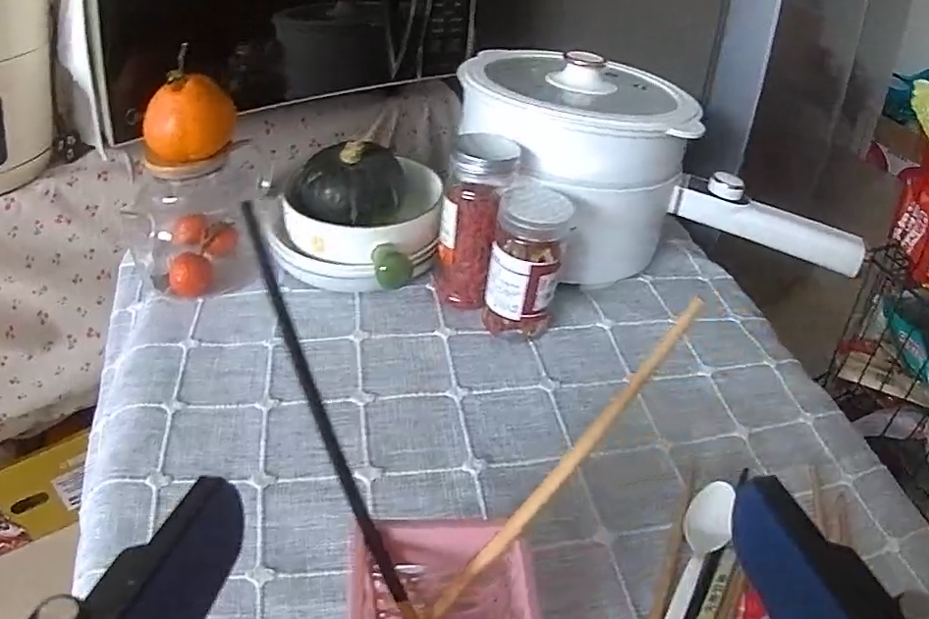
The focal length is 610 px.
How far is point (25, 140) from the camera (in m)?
0.46
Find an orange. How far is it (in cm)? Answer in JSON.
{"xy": [187, 125], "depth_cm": 41.5}
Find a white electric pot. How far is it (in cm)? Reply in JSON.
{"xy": [601, 133], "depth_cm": 46.2}
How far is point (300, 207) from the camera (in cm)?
50.0
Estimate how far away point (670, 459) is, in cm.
41.3
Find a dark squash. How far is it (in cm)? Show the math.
Pixel: (355, 182)
Opposite edges: (297, 173), (405, 191)
Size in pixels = sqrt((405 - 297)**2 + (191 - 173)**2) = 109 px
True size ~ 9.8 cm
Depth = focal length * true size / size in pixels = 610 * 9.8 / 109 = 54.8 cm
